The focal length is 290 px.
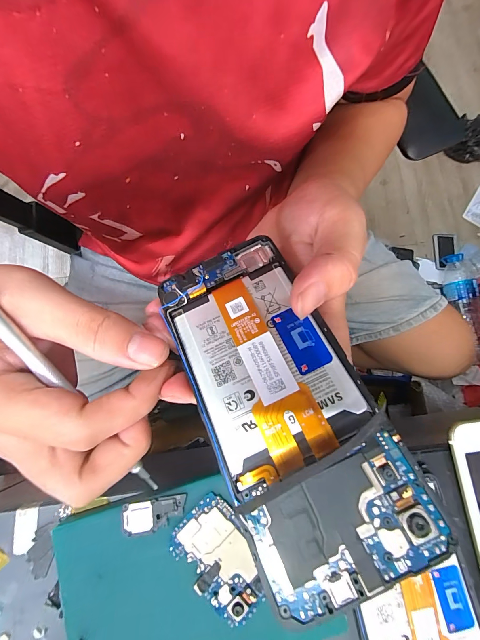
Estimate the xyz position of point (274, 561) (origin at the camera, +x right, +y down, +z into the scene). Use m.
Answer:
(0.013, 0.092, 0.111)

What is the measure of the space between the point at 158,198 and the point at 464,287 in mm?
966

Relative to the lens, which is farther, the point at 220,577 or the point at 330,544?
the point at 220,577

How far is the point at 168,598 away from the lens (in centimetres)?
17.6

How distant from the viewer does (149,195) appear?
0.261m

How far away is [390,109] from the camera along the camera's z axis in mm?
298

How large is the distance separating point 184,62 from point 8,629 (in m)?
0.371

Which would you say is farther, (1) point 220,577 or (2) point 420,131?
(2) point 420,131

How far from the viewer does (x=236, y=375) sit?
0.141 m

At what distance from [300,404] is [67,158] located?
0.747 ft

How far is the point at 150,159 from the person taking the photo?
0.745ft

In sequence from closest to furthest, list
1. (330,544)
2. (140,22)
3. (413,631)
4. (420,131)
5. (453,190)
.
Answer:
1. (330,544)
2. (140,22)
3. (413,631)
4. (420,131)
5. (453,190)

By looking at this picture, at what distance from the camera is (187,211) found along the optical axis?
0.938 ft

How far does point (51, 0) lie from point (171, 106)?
0.231 feet

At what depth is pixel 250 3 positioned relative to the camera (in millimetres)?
154

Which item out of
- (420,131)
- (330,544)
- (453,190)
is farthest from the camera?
(453,190)

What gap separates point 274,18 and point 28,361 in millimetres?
220

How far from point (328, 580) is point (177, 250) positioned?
29.8cm

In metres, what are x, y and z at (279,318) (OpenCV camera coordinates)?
(0.020, -0.001, 0.148)

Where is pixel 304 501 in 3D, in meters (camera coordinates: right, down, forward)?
(0.026, 0.072, 0.116)

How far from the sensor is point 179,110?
0.194m

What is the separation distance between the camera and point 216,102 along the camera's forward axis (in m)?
0.191

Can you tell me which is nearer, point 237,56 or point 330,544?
point 330,544
